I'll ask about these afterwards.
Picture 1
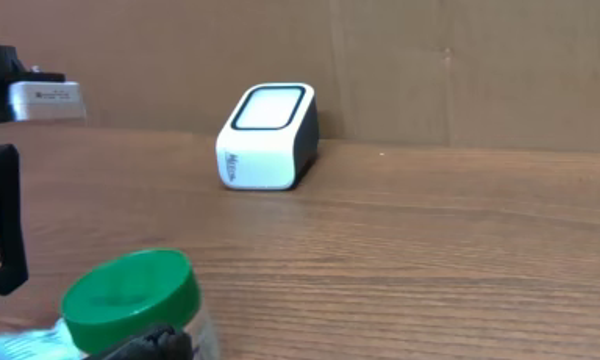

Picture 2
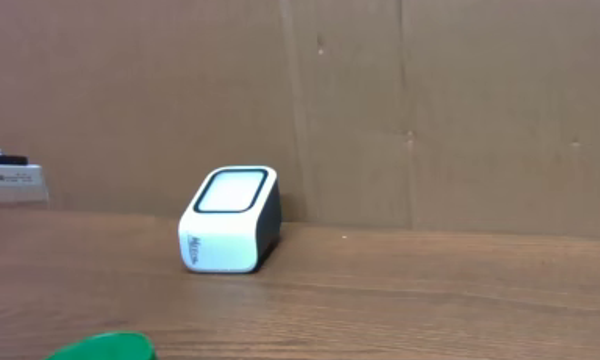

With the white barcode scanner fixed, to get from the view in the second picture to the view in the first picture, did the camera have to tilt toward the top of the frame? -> no
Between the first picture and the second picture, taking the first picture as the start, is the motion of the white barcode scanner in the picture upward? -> no
